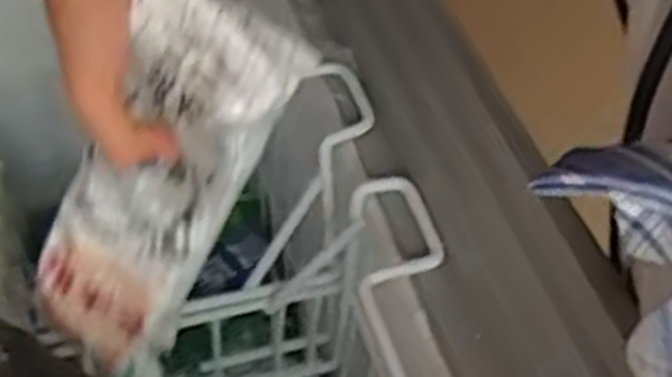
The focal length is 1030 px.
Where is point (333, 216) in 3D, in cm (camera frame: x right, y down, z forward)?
(-0.1, 1.4, 53.4)

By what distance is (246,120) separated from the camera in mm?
385

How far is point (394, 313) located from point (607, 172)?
21.2 cm

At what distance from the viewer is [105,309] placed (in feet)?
1.47

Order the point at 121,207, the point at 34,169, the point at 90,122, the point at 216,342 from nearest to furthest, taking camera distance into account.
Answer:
the point at 90,122
the point at 121,207
the point at 216,342
the point at 34,169

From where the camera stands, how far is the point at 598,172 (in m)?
0.25

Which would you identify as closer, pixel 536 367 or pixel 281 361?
pixel 536 367

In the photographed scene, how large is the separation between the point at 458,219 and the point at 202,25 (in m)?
0.15

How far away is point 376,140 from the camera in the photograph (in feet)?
1.64

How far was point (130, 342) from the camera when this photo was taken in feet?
1.48

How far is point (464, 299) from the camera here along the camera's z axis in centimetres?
44.2

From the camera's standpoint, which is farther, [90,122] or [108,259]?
[108,259]

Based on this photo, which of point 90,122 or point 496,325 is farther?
point 496,325

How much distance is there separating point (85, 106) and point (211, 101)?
48 millimetres

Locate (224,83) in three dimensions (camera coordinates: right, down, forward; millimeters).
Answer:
(-42, -39, 384)

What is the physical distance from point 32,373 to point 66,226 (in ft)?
0.23

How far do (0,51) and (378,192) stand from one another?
0.28 metres

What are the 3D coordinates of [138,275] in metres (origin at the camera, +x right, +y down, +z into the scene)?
(-0.084, 0.037, 0.436)

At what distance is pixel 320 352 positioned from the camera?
60.4cm

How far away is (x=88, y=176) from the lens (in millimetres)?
420

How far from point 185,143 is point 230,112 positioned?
2.2cm

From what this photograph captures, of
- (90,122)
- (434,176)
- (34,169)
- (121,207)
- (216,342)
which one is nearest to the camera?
(90,122)

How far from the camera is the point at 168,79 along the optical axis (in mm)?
393
